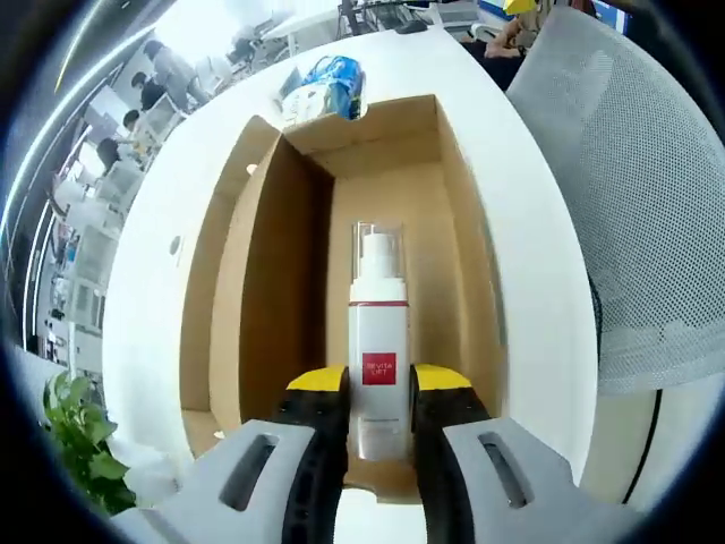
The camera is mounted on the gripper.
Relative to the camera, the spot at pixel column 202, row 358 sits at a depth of 21.7 centimetres.
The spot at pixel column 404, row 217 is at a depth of 23.7 centimetres.
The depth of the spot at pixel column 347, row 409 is 8.7 centimetres.
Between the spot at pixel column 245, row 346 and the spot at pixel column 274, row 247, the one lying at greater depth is the spot at pixel column 274, row 247.
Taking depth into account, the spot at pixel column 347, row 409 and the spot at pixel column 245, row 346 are 9.2 centimetres apart.
